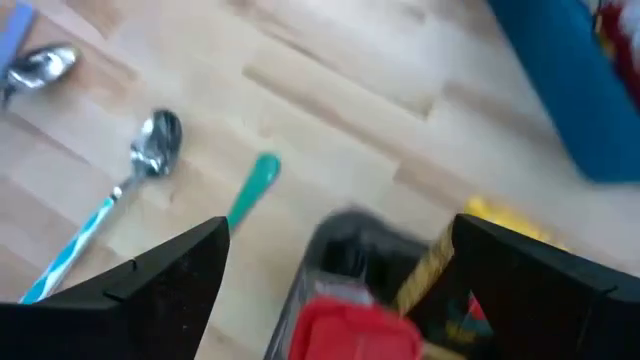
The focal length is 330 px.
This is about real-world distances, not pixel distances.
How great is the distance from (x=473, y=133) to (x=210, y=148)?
215 millimetres

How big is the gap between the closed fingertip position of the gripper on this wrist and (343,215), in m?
0.147

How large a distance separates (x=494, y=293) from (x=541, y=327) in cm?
1.6

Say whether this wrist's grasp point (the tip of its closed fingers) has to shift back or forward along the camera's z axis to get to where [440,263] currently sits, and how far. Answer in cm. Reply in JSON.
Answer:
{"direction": "forward", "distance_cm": 5.8}

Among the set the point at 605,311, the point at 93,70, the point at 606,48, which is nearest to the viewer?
the point at 605,311

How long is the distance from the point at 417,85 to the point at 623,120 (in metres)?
0.135

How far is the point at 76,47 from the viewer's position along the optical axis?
0.296 meters

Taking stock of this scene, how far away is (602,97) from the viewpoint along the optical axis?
0.675 ft

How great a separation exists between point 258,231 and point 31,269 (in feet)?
0.609

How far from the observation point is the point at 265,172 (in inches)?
10.40

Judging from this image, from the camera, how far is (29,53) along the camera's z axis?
0.282 meters

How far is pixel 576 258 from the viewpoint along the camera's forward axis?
0.073 m

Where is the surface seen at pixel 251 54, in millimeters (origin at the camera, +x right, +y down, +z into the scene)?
(-59, -109, 286)

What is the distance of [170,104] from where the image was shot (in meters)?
0.281

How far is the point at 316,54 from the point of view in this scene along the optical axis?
282 mm

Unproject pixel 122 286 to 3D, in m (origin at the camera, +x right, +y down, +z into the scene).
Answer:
(-0.038, 0.021, 0.063)

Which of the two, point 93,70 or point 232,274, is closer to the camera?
point 232,274

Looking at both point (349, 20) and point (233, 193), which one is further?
point (349, 20)

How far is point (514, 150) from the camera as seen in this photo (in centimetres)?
25.8

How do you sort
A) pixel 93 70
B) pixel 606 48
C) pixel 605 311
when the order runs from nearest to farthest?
1. pixel 605 311
2. pixel 606 48
3. pixel 93 70

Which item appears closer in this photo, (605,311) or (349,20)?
(605,311)

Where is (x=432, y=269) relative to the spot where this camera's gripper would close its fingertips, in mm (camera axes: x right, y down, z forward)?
(49, 29, 62)

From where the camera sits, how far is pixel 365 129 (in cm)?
26.8

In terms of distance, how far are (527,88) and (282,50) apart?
8.17 inches

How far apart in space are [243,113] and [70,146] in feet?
0.499

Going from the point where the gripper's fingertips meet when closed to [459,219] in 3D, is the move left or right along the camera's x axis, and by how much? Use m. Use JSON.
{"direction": "right", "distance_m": 0.035}

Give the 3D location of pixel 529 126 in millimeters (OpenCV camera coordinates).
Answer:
(169, -43, 261)
